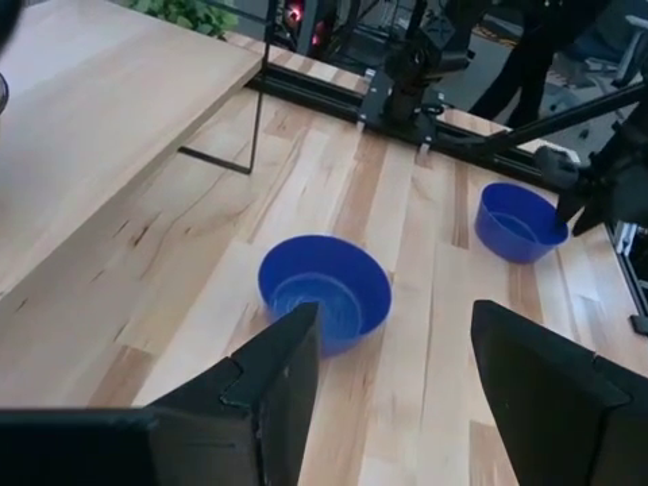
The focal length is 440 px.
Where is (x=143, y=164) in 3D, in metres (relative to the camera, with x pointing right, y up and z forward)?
(-0.116, 0.051, 0.295)

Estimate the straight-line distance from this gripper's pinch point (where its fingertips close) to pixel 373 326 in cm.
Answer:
29.6

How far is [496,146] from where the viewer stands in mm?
693

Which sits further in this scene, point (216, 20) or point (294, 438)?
point (216, 20)

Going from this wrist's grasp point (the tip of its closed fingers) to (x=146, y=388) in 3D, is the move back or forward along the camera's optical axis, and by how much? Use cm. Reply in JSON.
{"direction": "forward", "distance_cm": 23.4}

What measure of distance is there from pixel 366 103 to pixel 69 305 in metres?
0.52

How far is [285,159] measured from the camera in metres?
0.60

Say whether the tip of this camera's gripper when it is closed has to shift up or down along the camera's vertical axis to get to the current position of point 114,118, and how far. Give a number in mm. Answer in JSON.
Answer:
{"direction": "up", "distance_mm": 109}

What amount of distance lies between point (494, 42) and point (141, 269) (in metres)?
4.59

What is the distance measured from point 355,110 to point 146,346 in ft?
1.65

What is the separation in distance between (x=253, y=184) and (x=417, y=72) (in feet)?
0.96

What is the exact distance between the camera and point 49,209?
249mm

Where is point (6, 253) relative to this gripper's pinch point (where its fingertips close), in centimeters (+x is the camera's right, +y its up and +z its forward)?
(-17.3, 1.5, 11.5)

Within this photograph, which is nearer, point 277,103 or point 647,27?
point 277,103

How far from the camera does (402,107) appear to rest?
675 millimetres

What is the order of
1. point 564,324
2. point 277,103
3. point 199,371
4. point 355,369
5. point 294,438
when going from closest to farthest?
point 294,438 < point 199,371 < point 355,369 < point 564,324 < point 277,103

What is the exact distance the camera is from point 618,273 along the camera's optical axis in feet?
1.92

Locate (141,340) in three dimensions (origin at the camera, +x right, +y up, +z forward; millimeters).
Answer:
(-149, -80, 370)

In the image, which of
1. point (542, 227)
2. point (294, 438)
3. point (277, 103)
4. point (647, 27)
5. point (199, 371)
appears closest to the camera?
point (294, 438)

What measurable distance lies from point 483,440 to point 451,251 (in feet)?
0.78

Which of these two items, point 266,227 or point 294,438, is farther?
point 266,227

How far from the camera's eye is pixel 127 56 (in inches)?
15.47

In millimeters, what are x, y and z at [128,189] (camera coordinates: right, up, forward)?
(-121, 33, 285)

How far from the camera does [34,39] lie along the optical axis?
37.8 cm

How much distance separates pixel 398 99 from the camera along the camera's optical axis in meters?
0.67

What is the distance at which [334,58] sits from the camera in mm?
2828

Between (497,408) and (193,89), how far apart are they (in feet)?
1.19
